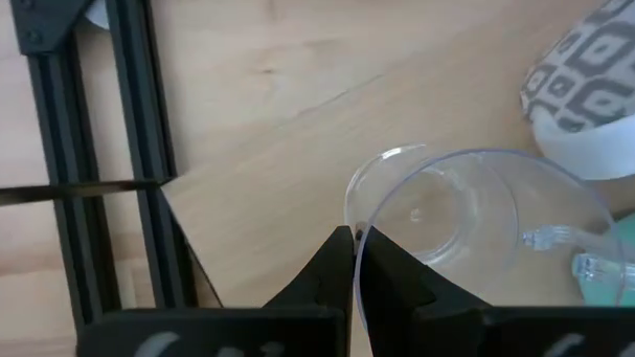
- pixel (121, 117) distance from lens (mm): 233
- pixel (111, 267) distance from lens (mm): 236
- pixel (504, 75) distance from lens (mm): 189
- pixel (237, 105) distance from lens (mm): 235
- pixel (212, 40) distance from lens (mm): 234
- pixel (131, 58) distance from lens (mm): 222
